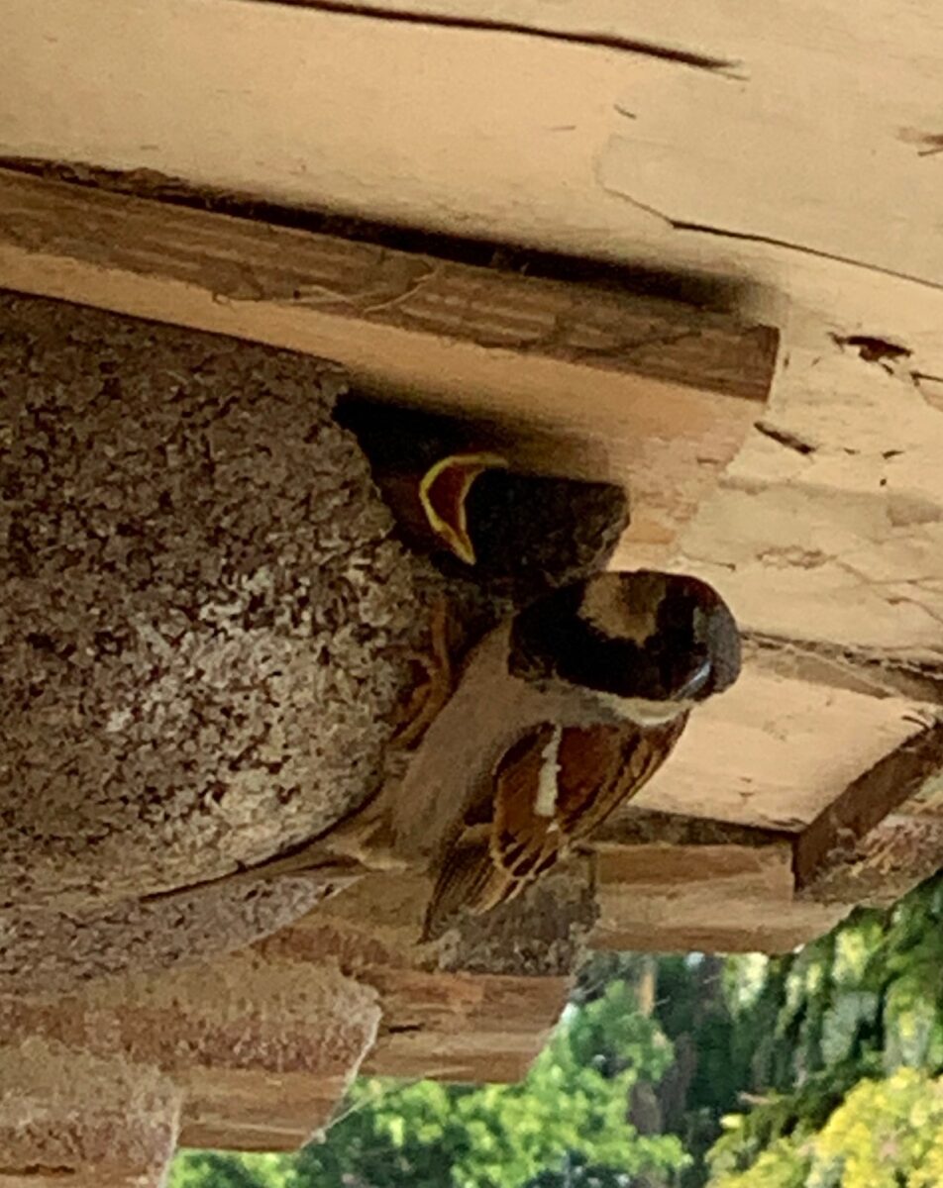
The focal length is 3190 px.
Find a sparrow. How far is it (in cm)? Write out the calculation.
Position in the image: (538, 742)
Edge pixels: (227, 877), (716, 592)
Size in the image = √((716 - 227)² + (877 - 592)²) = 566 px
True size ≈ 12.5 cm
Depth = focal length × true size / size in the image = 3190 × 12.5 / 566 = 70.5 cm
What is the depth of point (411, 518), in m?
0.702
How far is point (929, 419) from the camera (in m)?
0.710
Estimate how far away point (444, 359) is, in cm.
65.9
